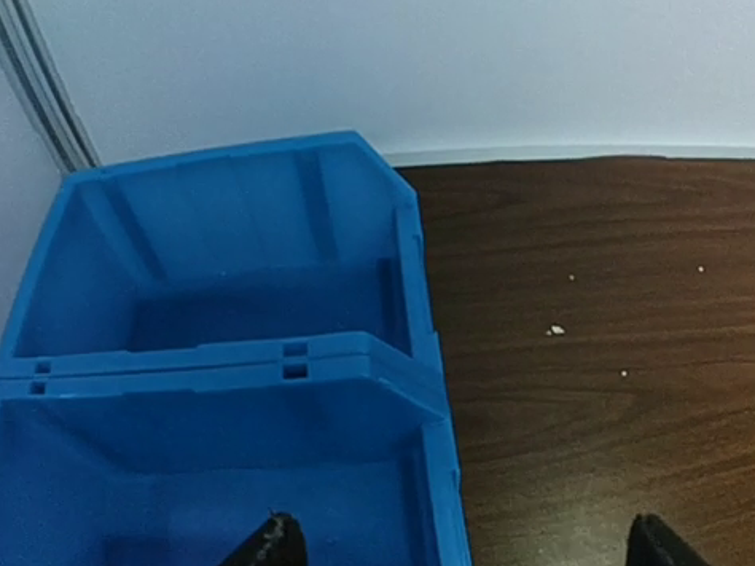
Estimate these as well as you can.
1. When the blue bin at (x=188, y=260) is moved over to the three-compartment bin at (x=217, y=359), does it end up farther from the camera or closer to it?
closer
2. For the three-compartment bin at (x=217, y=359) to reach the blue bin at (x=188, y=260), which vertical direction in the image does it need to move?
up
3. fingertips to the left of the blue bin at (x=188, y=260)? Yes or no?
no
